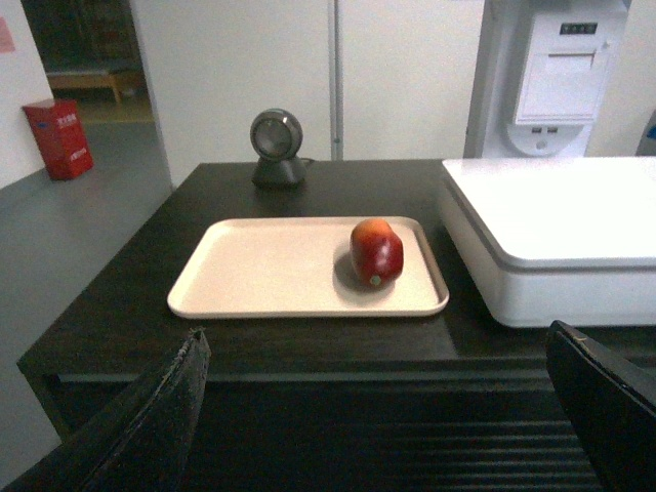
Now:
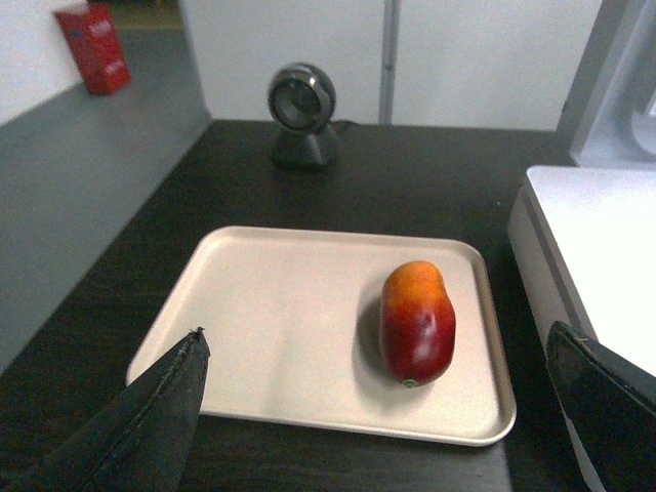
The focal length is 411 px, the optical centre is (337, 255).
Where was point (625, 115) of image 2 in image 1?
[503, 127]
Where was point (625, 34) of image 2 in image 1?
[492, 76]
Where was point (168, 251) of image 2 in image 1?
[179, 239]
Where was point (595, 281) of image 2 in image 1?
[486, 204]
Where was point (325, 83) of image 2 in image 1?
[294, 122]
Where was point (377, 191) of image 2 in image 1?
[339, 196]
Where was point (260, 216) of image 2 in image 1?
[250, 215]
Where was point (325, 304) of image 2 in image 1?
[309, 258]
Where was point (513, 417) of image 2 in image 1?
[447, 297]
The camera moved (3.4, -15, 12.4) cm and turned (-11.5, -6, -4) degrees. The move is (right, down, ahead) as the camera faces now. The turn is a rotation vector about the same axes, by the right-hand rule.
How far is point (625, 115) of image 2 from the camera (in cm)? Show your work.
In image 1: (503, 127)
Lens distortion: small
With the camera's turn undone = (503, 127) rotated by (11.5, 6, 4) degrees = (587, 35)
Parallax in y = 35 - 115 = -80 px
Pixels from centre = 35 - 255 = -220 px
Depth = (focal length * move down - pixels from centre * move ahead) / parallax = (411 * (-15) - (-220) * 12.4) / (-80) = (-6165 - (-2728)) / (-80) = -3437 / (-80) = 43.0 cm
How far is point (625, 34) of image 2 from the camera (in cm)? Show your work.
In image 1: (492, 76)
Lens distortion: small
With the camera's turn undone = (492, 76) rotated by (11.5, 6, 4) degrees = (584, -31)
Parallax in y = -31 - 34 = -65 px
Pixels from centre = -31 - 255 = -286 px
Depth = (focal length * move down - pixels from centre * move ahead) / parallax = (411 * (-15) - (-286) * 12.4) / (-65) = (-6165 - (-3546.4)) / (-65) = -2618.6 / (-65) = 40.3 cm
